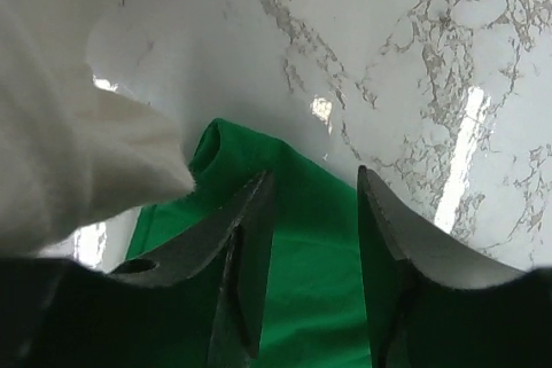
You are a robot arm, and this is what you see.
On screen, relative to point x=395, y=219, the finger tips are higher.
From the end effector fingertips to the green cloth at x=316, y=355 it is 3.4 inches.
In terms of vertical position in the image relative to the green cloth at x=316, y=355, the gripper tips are further up.
